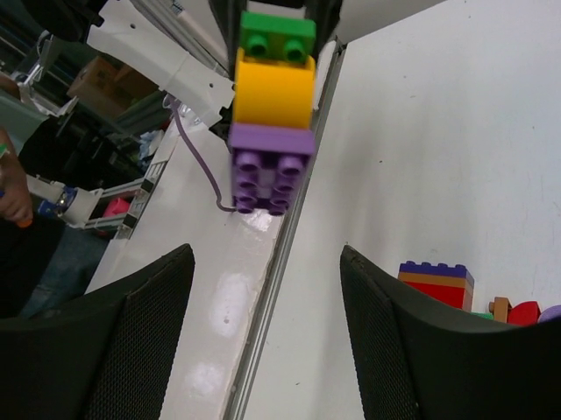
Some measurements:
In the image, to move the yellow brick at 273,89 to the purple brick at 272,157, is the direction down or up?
down

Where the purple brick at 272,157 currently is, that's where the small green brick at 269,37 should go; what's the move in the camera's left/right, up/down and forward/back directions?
0.1 cm right, 5.4 cm down and 1.3 cm back

